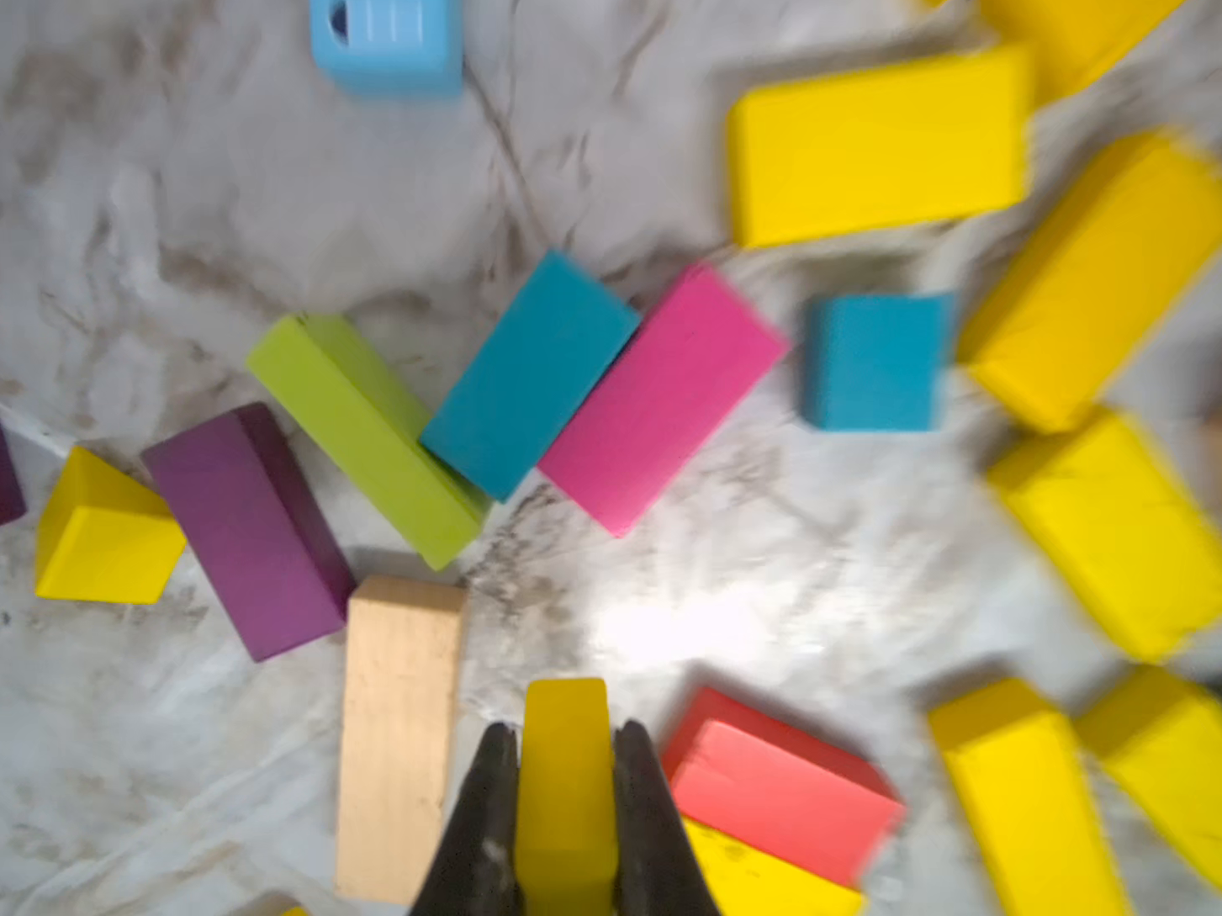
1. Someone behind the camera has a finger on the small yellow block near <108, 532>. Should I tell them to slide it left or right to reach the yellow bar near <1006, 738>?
Right.
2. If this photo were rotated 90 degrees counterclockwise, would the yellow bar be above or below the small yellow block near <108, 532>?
Above.
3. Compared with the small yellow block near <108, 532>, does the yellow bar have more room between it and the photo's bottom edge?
No.
